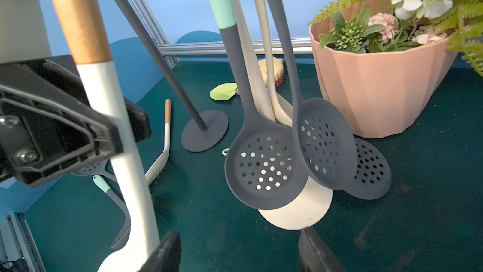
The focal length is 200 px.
From the fingertips, the distance to the rack located at 303,210 comes to 28 cm.
